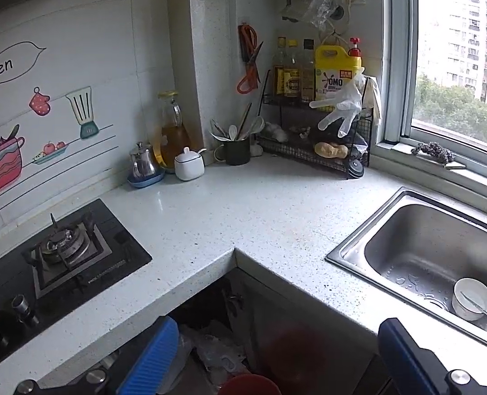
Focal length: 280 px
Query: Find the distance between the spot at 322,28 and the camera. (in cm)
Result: 69.5 cm
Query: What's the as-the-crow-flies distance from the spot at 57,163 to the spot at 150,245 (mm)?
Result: 465 mm
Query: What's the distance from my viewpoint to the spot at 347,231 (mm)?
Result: 547 mm
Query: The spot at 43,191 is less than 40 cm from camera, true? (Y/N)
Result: N
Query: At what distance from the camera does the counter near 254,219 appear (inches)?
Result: 24.3 in
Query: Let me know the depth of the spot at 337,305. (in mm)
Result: 385 mm
